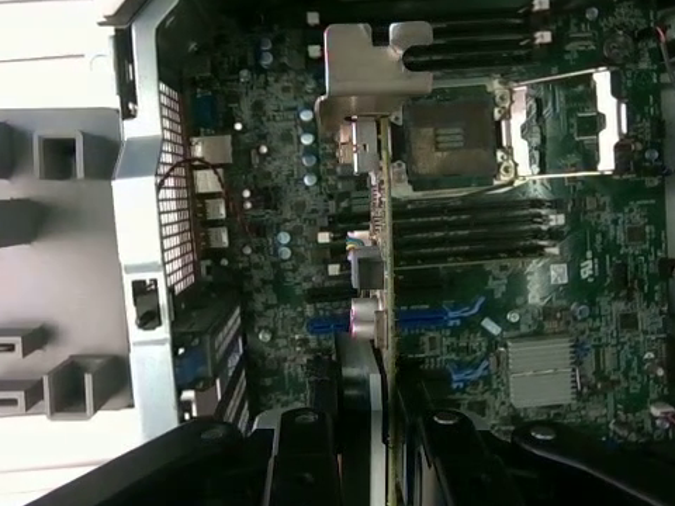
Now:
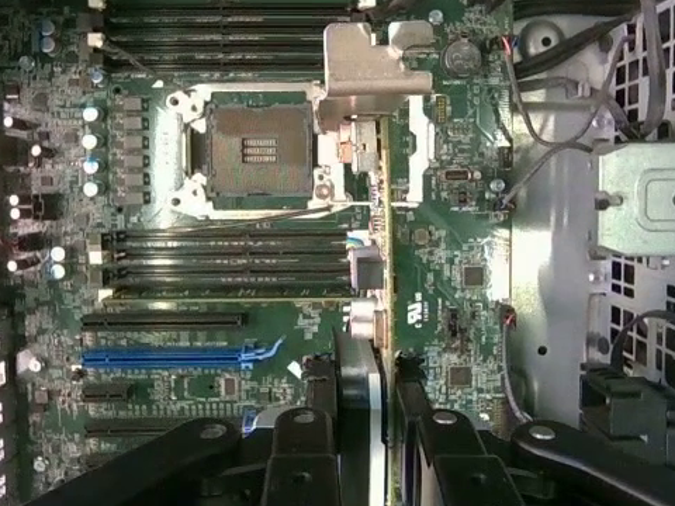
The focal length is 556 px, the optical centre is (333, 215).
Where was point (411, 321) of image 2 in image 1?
[584, 276]
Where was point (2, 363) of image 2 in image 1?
[240, 335]
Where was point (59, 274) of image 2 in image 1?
[286, 255]
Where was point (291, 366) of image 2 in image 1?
[485, 322]
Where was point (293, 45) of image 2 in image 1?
[474, 46]
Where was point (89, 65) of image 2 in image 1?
[300, 73]
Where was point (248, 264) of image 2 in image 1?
[444, 236]
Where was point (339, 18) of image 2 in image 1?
[512, 21]
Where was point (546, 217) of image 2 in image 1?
out of view
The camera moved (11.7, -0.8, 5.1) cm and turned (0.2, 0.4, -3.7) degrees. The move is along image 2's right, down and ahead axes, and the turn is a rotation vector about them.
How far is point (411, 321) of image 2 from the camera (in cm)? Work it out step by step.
Match in image 1: (584, 276)
Lens distortion: small
Corrected for the turn = (584, 276) rotated by (-0.2, -0.4, 3.7) degrees = (575, 294)
Shift in x = 575 − 411 = 164 px
Pixels from centre = 575 − 333 = 242 px
Depth = (focal length × move right − pixels from centre × move ahead) / shift = (556 × 11.7 − 242 × 5.1) / 164 = (6505.2 − 1234.2) / 164 = 5271 / 164 = 32.1 cm
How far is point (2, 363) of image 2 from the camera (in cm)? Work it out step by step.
Match in image 1: (240, 335)
Lens distortion: small
Corrected for the turn = (240, 335) rotated by (-0.2, -0.4, 3.7) degrees = (228, 331)
Shift in x = 228 − 2 = 226 px
Pixels from centre = 228 − 333 = -105 px
Depth = (focal length × move right − pixels from centre × move ahead) / shift = (556 × 11.7 − (-105) × 5.1) / 226 = (6505.2 − (-535.5)) / 226 = 7040.7 / 226 = 31.2 cm
